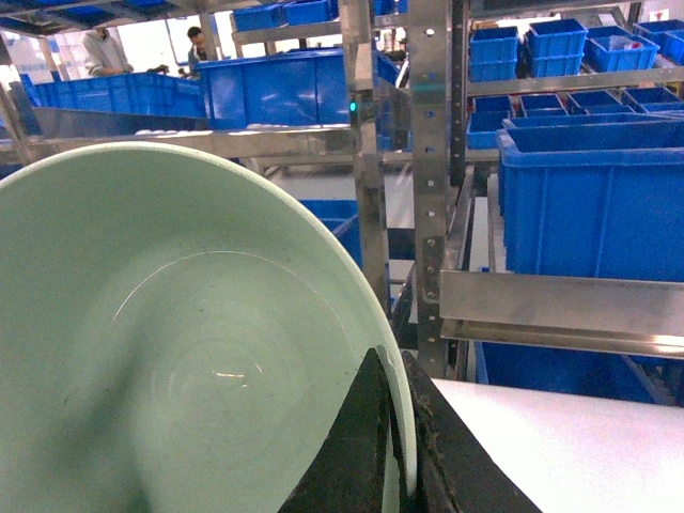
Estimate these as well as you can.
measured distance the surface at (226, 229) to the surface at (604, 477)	22 inches
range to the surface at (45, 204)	4 inches
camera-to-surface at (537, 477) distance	20 inches
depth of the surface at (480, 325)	24 inches
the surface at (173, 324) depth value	5 inches
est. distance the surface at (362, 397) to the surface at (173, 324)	3 inches
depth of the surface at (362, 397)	3 inches
